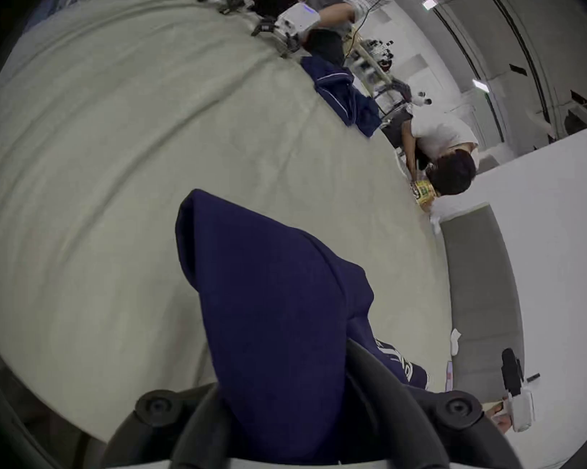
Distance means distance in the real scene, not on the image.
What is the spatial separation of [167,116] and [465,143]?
1.153 meters

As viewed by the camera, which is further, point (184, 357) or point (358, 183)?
point (358, 183)

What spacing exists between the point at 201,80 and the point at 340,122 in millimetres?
411

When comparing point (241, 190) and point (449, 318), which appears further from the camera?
point (449, 318)

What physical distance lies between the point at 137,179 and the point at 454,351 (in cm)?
119.4

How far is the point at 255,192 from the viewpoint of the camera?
0.270 metres

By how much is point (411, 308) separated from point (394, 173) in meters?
0.519

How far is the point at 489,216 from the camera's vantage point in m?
0.846

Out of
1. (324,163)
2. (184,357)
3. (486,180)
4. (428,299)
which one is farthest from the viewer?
(486,180)

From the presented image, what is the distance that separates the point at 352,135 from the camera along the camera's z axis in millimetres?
561

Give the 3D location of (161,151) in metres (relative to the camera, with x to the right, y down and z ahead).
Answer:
(-0.158, -0.099, 0.201)

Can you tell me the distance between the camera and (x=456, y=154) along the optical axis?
69.3cm

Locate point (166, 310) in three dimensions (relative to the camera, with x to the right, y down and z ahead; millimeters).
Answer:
(-121, 69, 161)

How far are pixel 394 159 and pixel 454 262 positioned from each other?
69.7cm

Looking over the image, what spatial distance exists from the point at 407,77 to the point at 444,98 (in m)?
1.841

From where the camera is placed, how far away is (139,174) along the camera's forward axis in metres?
0.179

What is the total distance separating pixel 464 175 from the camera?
0.691 m

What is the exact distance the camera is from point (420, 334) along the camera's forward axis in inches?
18.52

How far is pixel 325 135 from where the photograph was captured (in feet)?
1.463

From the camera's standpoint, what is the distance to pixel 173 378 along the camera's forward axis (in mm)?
138

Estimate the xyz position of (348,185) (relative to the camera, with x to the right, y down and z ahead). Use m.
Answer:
(0.121, -0.111, 0.436)

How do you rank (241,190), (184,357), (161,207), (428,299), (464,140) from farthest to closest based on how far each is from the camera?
(464,140)
(428,299)
(241,190)
(161,207)
(184,357)

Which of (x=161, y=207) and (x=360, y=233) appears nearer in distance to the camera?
(x=161, y=207)
